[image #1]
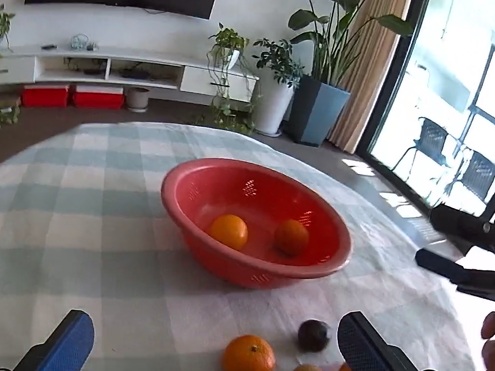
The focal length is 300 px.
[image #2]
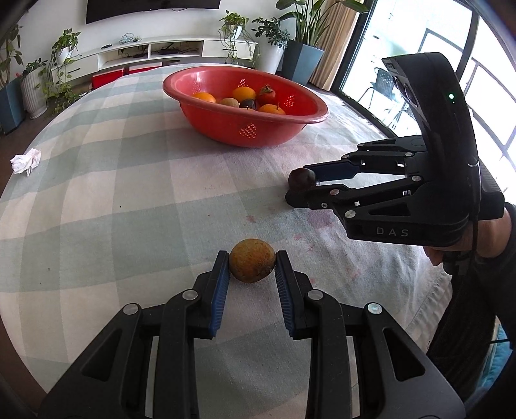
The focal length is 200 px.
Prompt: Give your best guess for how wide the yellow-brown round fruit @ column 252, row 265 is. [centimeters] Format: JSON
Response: {"estimate_cm": 2.7}

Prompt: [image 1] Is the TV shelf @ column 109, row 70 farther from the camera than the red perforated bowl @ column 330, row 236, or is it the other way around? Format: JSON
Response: {"estimate": "TV shelf"}

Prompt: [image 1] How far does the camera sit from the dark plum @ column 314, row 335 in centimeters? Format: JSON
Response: {"estimate_cm": 23.8}

